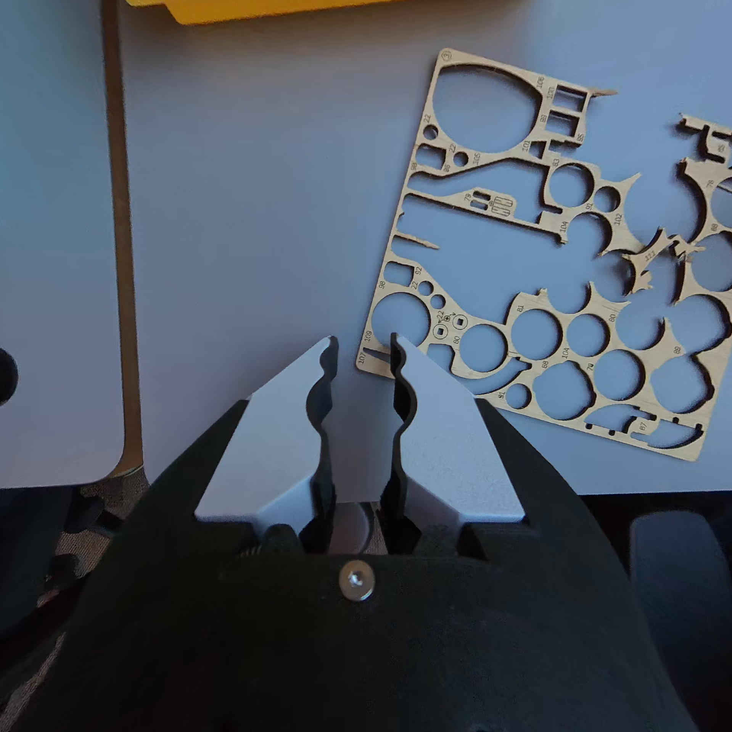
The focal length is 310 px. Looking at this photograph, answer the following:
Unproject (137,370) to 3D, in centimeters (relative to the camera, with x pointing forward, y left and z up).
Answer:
(17.3, 12.9, -0.3)

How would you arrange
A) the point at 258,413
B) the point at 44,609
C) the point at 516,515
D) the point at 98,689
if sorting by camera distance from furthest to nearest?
the point at 44,609 > the point at 258,413 > the point at 516,515 > the point at 98,689

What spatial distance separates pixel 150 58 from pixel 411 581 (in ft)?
0.840

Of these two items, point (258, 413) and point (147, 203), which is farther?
point (147, 203)

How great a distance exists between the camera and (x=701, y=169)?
6.12 inches

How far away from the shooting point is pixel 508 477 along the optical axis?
0.071 m

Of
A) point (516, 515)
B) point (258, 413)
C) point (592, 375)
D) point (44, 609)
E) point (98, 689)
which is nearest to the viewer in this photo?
point (98, 689)

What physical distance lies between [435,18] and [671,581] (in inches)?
16.09

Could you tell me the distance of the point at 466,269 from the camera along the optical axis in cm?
16.0

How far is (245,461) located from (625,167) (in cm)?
22.3

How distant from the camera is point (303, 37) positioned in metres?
0.160

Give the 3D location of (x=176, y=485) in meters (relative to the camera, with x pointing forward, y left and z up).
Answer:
(0.070, 0.043, -0.027)

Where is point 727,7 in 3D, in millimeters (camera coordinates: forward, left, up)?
(157, -184, 183)

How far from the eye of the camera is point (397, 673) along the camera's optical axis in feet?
0.134

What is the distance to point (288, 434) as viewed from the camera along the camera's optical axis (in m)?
0.083

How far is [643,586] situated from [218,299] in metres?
0.365

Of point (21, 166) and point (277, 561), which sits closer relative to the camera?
point (277, 561)

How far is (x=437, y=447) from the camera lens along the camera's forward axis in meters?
0.078

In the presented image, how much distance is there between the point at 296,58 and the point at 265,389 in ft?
0.587

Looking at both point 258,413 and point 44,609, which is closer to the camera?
point 258,413

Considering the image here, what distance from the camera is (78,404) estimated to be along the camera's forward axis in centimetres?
17.1

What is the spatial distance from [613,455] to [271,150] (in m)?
0.240

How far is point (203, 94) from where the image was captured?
0.529ft
